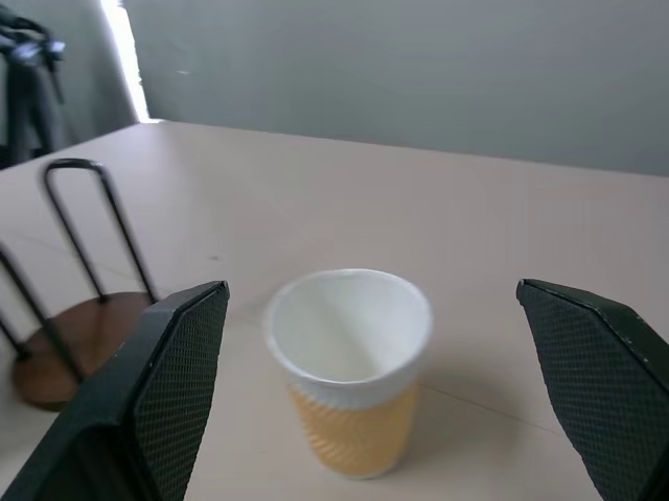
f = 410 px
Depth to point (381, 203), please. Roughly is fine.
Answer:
Somewhere near 18 inches.
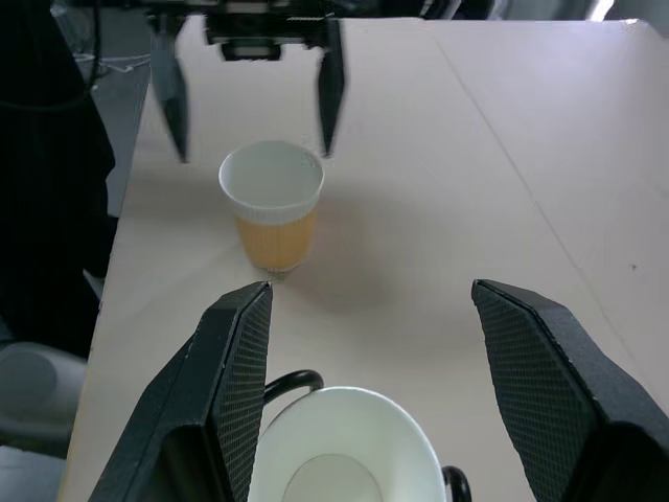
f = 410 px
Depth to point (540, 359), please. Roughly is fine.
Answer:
Somewhere near 3 inches.
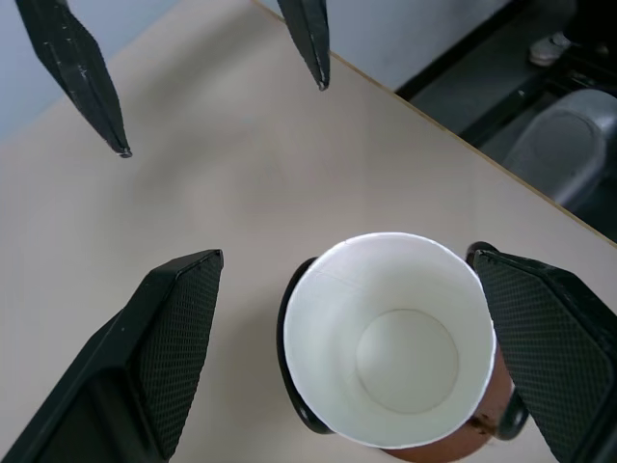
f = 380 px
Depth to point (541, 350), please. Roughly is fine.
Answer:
Somewhere near 3 inches.
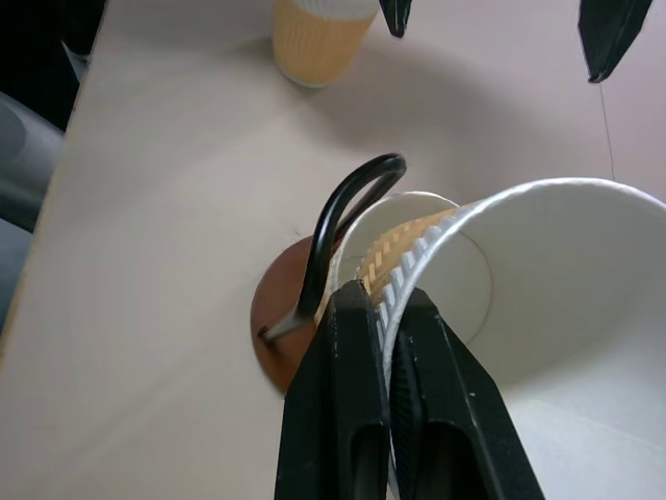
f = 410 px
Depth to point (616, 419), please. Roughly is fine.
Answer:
Somewhere near 4 inches.
